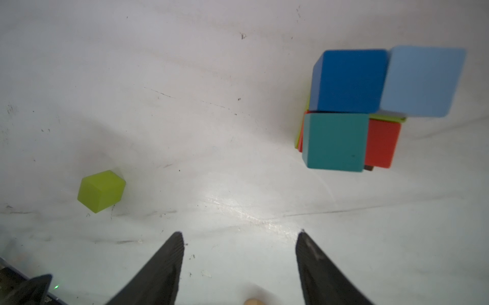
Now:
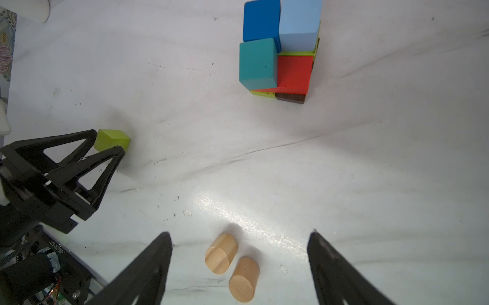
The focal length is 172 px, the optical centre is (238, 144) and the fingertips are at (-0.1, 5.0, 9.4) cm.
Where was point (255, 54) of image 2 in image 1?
[339, 135]
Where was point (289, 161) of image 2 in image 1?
[339, 230]
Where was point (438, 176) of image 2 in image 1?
out of view
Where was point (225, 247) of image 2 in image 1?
out of view
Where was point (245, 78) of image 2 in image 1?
[320, 163]
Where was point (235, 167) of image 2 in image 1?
[268, 230]
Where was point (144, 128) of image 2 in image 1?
[144, 171]
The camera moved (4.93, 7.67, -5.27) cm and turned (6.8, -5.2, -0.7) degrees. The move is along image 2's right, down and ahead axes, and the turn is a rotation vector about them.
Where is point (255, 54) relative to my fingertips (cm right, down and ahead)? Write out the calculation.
Same point in image 1: (339, 135)
Lens distortion: small
Without the rotation = (339, 135) rotated by (-6.8, 5.2, 0.7) degrees = (361, 157)
Parallax in x = 361 - 255 = 106 px
Pixels from centre = 361 - 238 = 123 px
Depth = (focal length * move right - pixels from centre * move ahead) / parallax = (172 * 4.93 - 123 * (-5.27)) / 106 = (847.96 - (-648.21)) / 106 = 1496.17 / 106 = 14.1 cm
Right of the camera: about 1.4 cm
Down from the camera: about -7.0 cm
Offset = (right, down, depth) - fingertips = (1.4, -7.0, 14.1) - (-0.1, 5.0, 9.4) = (1.5, -12.0, 4.7) cm
Would the fingertips close on that exact spot? no
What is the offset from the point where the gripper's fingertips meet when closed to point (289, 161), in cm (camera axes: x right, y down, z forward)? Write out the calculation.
Same point in image 1: (339, 230)
Lens distortion: small
Without the rotation = (339, 230) rotated by (-6.8, 5.2, 0.7) degrees = (369, 266)
Parallax in y = 266 - 161 = 105 px
Pixels from centre = 266 - 144 = 122 px
Depth = (focal length * move down - pixels from centre * move ahead) / parallax = (172 * 7.67 - 122 * (-5.27)) / 105 = (1319.24 - (-642.94)) / 105 = 1962.18 / 105 = 18.7 cm
Right of the camera: about 5.6 cm
Down from the camera: about 1.7 cm
Offset = (right, down, depth) - fingertips = (5.6, 1.7, 18.7) - (-0.1, 5.0, 9.4) = (5.7, -3.3, 9.3) cm
Would the fingertips close on that exact spot? no
